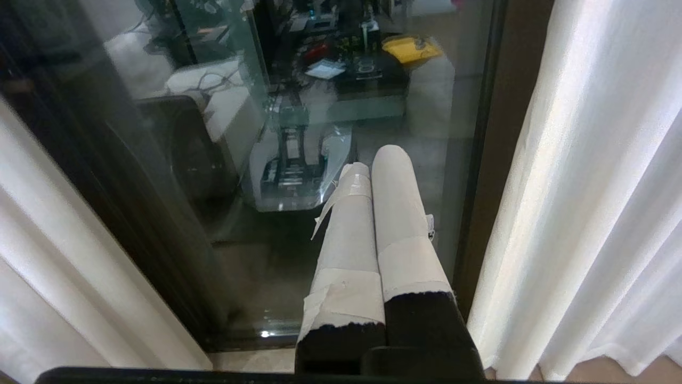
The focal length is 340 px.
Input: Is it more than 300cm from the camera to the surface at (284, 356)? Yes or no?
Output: no
